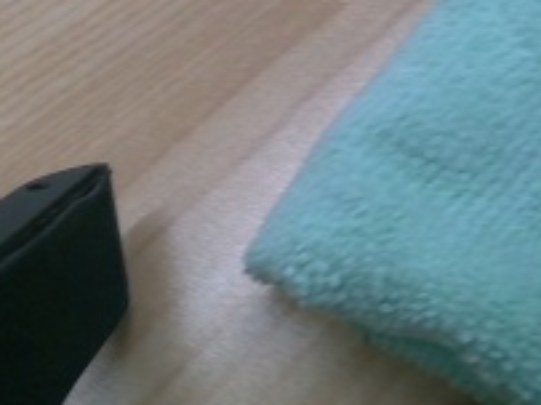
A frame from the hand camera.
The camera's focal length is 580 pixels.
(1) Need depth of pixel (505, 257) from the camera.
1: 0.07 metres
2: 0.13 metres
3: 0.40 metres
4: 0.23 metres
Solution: 1: 0.07 metres
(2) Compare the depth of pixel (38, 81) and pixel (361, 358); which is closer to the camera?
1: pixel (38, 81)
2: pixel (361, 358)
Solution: 2: pixel (361, 358)
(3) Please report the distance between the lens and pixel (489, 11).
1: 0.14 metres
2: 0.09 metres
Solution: 2: 0.09 metres
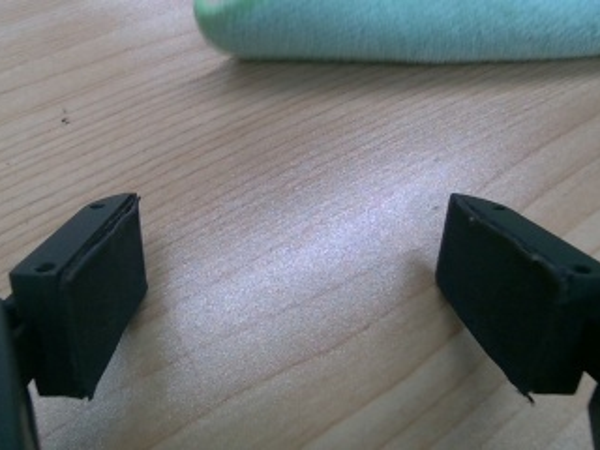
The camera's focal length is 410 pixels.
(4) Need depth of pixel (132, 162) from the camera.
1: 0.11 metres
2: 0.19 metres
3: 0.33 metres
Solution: 1: 0.11 metres
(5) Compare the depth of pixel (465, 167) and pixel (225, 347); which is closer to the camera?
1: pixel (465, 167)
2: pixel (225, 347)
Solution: 2: pixel (225, 347)
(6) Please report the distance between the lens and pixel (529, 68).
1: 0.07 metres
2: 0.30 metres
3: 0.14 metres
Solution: 3: 0.14 metres
